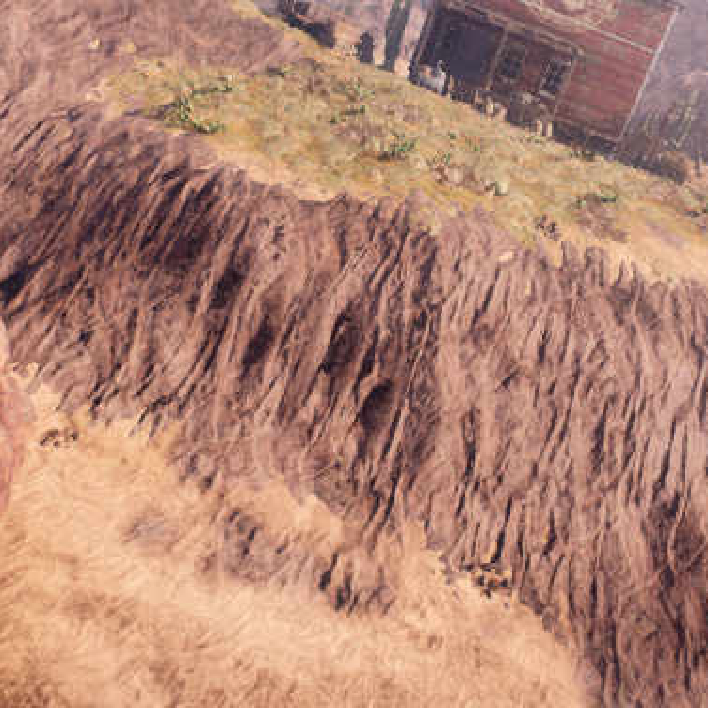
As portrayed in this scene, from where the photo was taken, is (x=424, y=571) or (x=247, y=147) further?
(x=247, y=147)

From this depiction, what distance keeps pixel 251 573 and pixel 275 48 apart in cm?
1627

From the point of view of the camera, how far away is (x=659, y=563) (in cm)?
1092

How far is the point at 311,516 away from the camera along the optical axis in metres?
10.9

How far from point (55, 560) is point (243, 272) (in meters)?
5.48

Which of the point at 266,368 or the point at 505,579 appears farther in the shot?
the point at 266,368

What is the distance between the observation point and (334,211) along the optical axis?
12.3 meters

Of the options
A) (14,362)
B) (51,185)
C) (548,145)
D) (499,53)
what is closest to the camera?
(14,362)

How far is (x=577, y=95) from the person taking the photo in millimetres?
24915

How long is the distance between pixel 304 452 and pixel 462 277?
452cm

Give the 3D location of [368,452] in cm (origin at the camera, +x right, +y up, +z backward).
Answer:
(31, -174, -1157)

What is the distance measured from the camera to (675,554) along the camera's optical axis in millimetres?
10977

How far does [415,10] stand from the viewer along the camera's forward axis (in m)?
48.9

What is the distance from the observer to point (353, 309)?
11726 mm

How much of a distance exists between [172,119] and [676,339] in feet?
40.3

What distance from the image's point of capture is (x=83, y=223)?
12.7 meters

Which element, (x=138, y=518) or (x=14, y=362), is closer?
(x=138, y=518)

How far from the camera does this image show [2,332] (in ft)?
35.4

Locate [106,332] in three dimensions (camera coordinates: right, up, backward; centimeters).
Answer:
(-464, 50, -1195)

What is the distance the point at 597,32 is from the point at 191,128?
19569 mm

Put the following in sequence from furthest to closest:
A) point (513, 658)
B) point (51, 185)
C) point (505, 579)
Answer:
point (51, 185), point (505, 579), point (513, 658)

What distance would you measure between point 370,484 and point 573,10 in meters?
22.8

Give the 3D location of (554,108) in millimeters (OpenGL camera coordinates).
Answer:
(8494, 10370, -23563)
